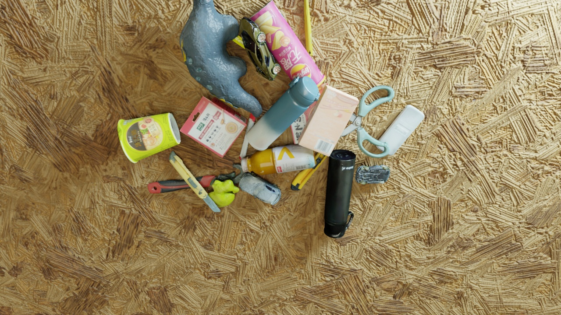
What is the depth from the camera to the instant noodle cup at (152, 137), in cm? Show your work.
Opposite edges: (120, 144), (177, 124)
Physical size parallel to the image plane ≈ 14.7 cm
Size in pixels = √((177 − 120)² + (144 − 124)²) = 60 px
Focal length ≈ 400 px
Distance = focal length × physical size / size in pixels = 400 × 14.7 / 60 = 98.0 cm
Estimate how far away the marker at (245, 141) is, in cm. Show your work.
Opposite edges: (252, 115), (241, 159)
Physical size parallel to the image plane ≈ 11.5 cm
Size in pixels = √((252 − 241)² + (159 − 115)²) = 45 px
Distance = focal length × physical size / size in pixels = 400 × 11.5 / 45 = 102.2 cm
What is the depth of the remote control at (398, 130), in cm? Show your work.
Opposite edges: (423, 113), (388, 154)
Physical size parallel to the image plane ≈ 13.7 cm
Size in pixels = √((423 − 388)² + (154 − 113)²) = 54 px
Distance = focal length × physical size / size in pixels = 400 × 13.7 / 54 = 101.5 cm
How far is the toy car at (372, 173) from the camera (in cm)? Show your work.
Opposite edges: (355, 174), (390, 174)
Physical size parallel to the image plane ≈ 9.1 cm
Size in pixels = 390 − 355 = 35 px
Distance = focal length × physical size / size in pixels = 400 × 9.1 / 35 = 104.0 cm
